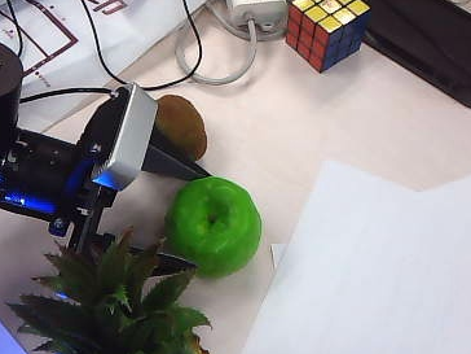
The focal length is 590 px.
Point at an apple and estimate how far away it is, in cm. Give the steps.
Location: (212, 218)
Edges: (177, 192), (250, 257)
Apparent size = √((250 − 177)² + (257 − 192)²) = 98 px
Actual size ≈ 7.6 cm
Depth = focal length × actual size / apparent size = 590 × 7.6 / 98 = 45.8 cm
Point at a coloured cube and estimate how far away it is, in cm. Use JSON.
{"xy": [328, 17], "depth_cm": 58.0}
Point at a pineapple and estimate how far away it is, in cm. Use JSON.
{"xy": [115, 335], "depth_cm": 28.5}
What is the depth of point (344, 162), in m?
0.56
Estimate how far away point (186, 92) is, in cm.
60.6
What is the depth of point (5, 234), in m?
0.52
